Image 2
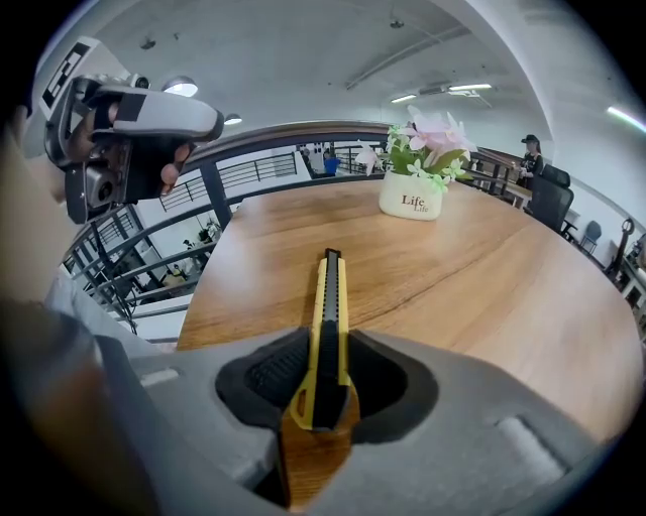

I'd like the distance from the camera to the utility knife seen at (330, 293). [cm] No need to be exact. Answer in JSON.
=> {"estimate_cm": 14}
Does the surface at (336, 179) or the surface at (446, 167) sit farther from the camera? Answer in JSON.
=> {"estimate": "surface at (336, 179)"}
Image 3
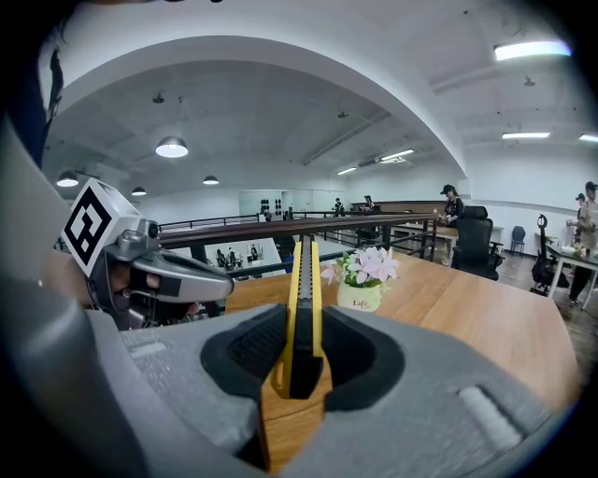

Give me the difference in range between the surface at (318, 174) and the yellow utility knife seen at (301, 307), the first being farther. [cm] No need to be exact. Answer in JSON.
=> {"estimate_cm": 567}
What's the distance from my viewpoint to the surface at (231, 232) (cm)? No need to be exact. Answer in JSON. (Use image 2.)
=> {"estimate_cm": 27}
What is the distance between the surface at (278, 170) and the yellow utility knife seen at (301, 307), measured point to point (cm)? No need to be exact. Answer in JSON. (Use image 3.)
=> {"estimate_cm": 584}
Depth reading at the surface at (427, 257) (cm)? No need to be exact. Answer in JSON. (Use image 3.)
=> {"estimate_cm": 173}
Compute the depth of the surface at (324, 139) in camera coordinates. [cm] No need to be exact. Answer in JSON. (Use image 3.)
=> {"estimate_cm": 393}
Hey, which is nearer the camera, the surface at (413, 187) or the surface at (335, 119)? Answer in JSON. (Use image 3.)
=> {"estimate": "surface at (335, 119)"}
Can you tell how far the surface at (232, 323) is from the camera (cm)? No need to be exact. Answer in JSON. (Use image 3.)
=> {"estimate_cm": 7}
